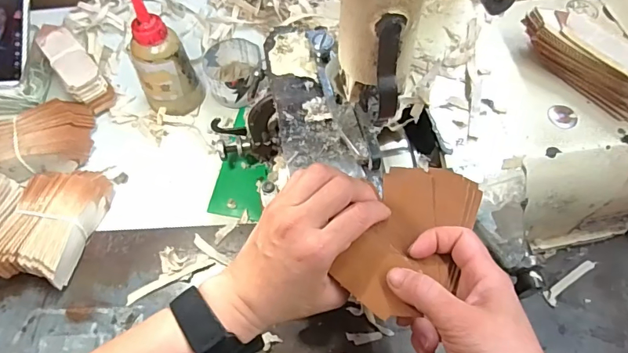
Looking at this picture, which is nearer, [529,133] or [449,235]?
[449,235]

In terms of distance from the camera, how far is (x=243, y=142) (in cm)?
49.1

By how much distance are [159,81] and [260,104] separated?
13.4cm

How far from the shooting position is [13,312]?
442 millimetres

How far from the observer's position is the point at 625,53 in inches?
14.24

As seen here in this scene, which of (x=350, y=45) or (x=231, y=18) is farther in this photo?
(x=231, y=18)

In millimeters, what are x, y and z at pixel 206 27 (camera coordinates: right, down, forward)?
(-143, -201, 607)

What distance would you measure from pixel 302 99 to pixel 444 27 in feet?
0.533

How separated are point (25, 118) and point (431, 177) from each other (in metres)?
0.439

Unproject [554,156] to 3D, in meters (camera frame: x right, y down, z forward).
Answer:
(0.197, -0.017, 0.361)

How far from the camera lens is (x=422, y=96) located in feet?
1.266

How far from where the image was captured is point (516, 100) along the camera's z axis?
387 millimetres

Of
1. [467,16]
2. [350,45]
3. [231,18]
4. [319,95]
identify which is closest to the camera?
[350,45]

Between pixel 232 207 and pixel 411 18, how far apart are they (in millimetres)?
308

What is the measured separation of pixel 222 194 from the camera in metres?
0.505

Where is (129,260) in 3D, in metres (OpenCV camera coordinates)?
(-0.188, 0.086, 0.468)

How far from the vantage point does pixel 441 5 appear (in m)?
0.444

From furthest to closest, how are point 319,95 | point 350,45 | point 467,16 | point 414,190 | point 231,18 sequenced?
point 231,18 → point 467,16 → point 319,95 → point 414,190 → point 350,45

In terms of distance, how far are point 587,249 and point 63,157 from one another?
1.884ft

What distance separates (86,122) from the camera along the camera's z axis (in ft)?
1.728

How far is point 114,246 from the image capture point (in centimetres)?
47.4

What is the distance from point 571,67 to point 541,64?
0.100 ft

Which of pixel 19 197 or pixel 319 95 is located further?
pixel 19 197
